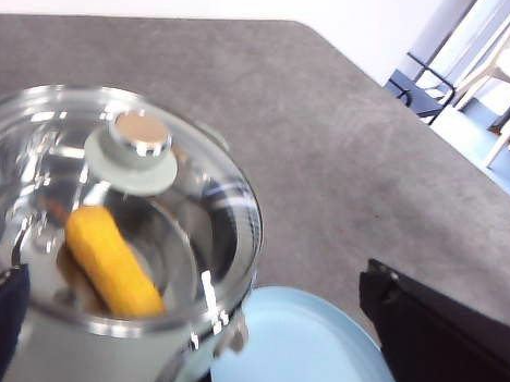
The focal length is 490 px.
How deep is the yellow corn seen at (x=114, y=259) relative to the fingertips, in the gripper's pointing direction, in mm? 241 millimetres in the pointing direction.
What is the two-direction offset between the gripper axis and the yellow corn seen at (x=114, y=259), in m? Move the gripper 0.068 metres to the left and 0.133 metres down.
